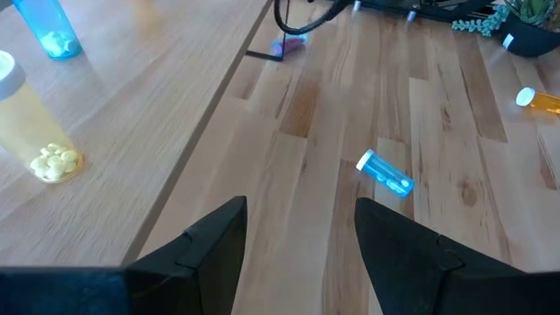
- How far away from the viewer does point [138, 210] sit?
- I'd say 14.3 cm.
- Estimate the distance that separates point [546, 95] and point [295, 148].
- roughly 38.9 cm
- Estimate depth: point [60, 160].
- About 14.5 cm.
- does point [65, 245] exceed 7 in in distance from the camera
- nope
